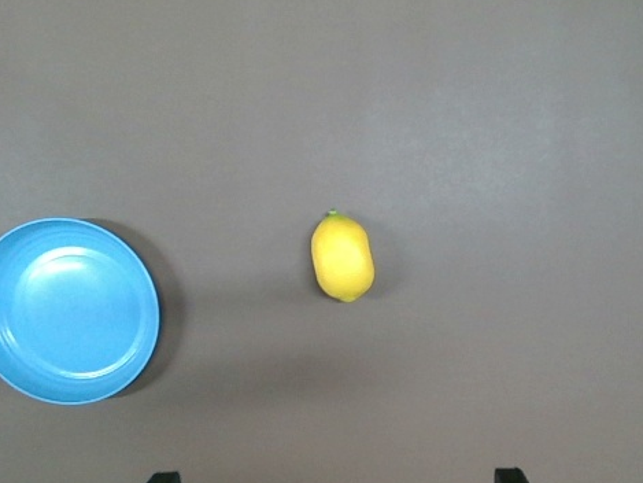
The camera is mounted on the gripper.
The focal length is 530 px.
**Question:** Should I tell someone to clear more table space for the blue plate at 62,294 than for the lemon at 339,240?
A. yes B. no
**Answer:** A. yes

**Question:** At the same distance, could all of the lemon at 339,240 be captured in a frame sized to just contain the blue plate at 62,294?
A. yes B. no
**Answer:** A. yes

